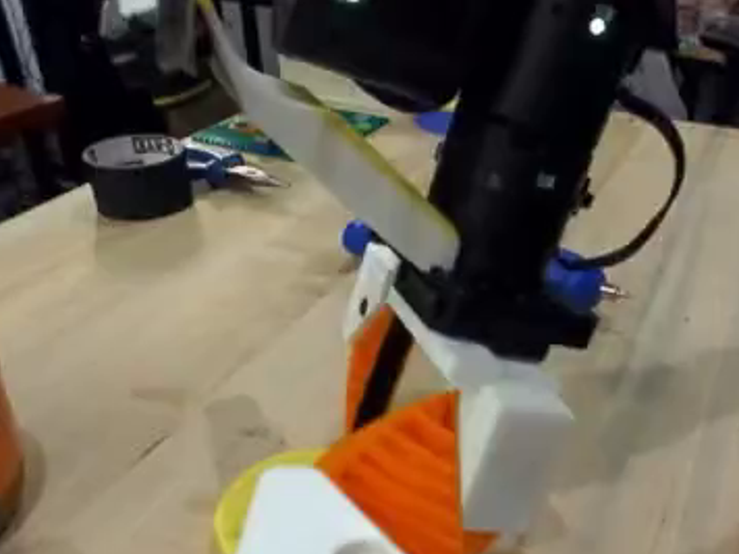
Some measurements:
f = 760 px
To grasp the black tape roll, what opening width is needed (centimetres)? 7.8 cm
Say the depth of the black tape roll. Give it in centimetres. 68.0 cm
